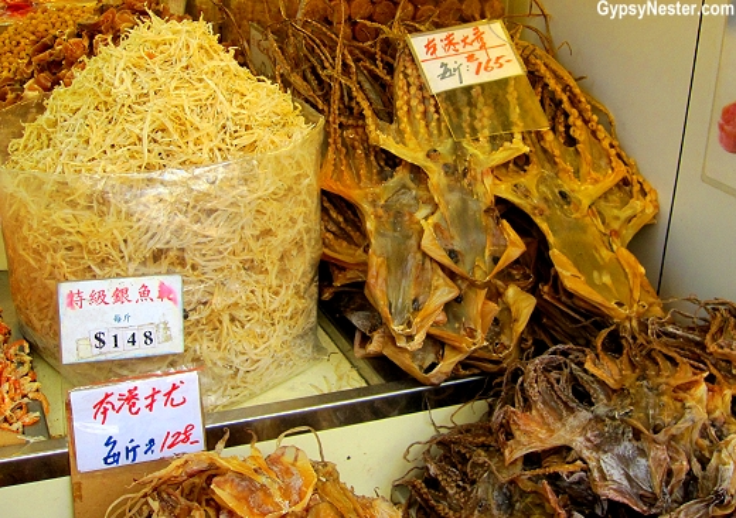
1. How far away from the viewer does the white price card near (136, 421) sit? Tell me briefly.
The depth of the white price card near (136, 421) is 4.4 ft.
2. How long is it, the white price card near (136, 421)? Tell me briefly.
A ruler laid along the white price card near (136, 421) would read about 0.5 ft.
